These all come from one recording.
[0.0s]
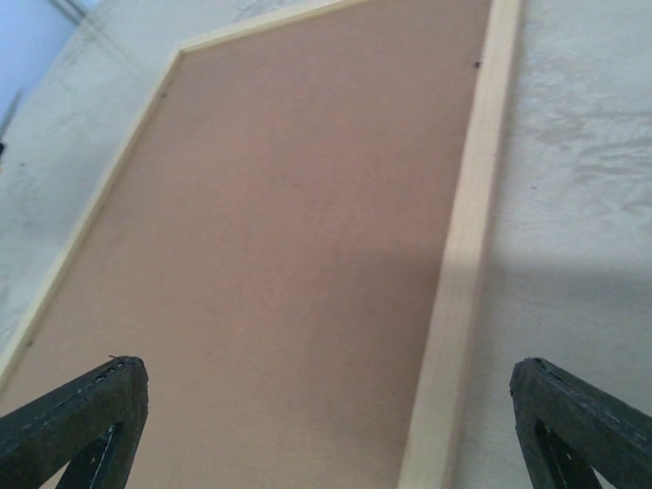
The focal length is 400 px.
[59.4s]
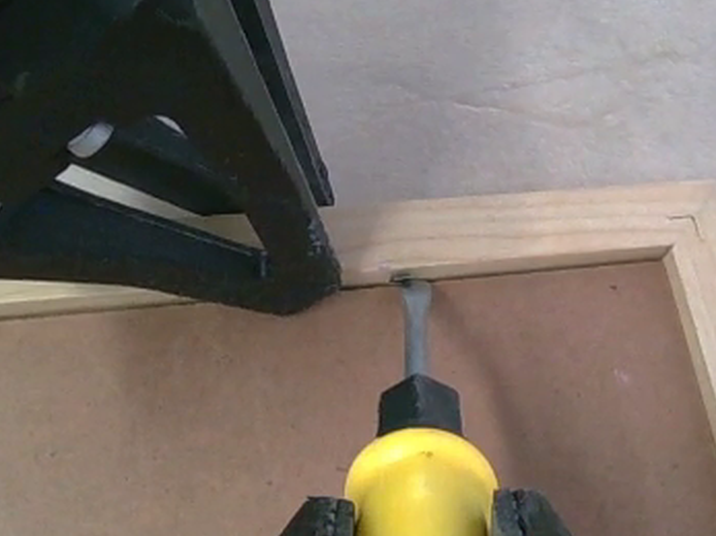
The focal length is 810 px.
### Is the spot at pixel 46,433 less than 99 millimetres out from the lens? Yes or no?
No.

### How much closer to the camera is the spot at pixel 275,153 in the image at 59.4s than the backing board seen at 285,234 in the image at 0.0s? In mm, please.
124 millimetres.

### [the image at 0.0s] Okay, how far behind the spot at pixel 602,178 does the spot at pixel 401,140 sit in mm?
53 millimetres.

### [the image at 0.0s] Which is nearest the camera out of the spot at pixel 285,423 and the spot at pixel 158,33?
The spot at pixel 285,423.

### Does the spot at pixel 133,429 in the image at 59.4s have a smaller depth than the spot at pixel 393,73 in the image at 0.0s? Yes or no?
Yes.

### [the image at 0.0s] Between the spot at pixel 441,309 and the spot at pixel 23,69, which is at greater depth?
The spot at pixel 23,69.

